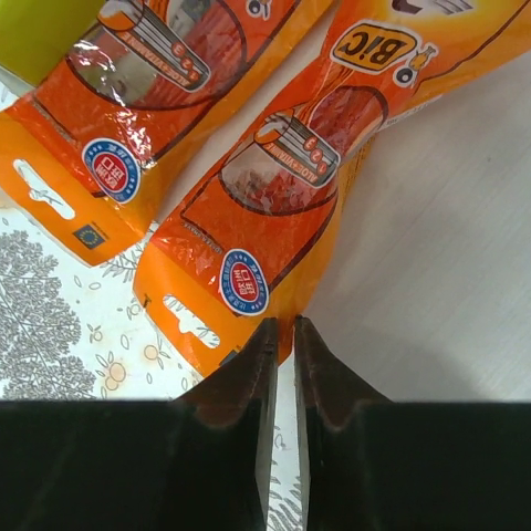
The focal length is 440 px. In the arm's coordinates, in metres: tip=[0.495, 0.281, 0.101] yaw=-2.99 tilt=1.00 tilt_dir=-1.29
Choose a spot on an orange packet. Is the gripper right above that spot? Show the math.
Orange packet: at (240, 253)
Where the gripper would land: (287, 326)
Error right in the image ≈ -0.013 m
Error up in the image ≈ 0.024 m
Image right, in the arm's axes = (cos(yaw), sin(yaw)) = (cos(-2.99), sin(-2.99)) = (-0.989, -0.151)
Image up, in the arm's axes = (-sin(yaw), cos(yaw)) = (0.151, -0.989)
Move = error right × image right + error up × image up = -0.013 × (-0.989, -0.151) + 0.024 × (0.151, -0.989) = (0.016, -0.022) m
New position = tip + move = (0.495, 0.281) + (0.016, -0.022) = (0.511, 0.259) m
Distance to move = √(0.016² + (-0.022)²) = 0.027 m
Lined up (within 0.02 m)? 0.027 ≥ 0.02, so no
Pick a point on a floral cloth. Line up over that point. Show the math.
Floral cloth: at (37, 323)
Where the gripper would land: (287, 326)
Error right in the image ≈ -0.173 m
Error up in the image ≈ -0.001 m
Image right, in the arm's axes = (cos(yaw), sin(yaw)) = (cos(-2.99), sin(-2.99)) = (-0.989, -0.151)
Image up, in the arm's axes = (-sin(yaw), cos(yaw)) = (0.151, -0.989)
Move = error right × image right + error up × image up = -0.173 × (-0.989, -0.151) + (-0.001) × (0.151, -0.989) = (0.171, 0.027) m
New position = tip + move = (0.495, 0.281) + (0.171, 0.027) = (0.666, 0.308) m
Distance to move = √(0.171² + 0.027²) = 0.173 m
Already lined up (within 0.02 m)? 0.173 ≥ 0.02, so no
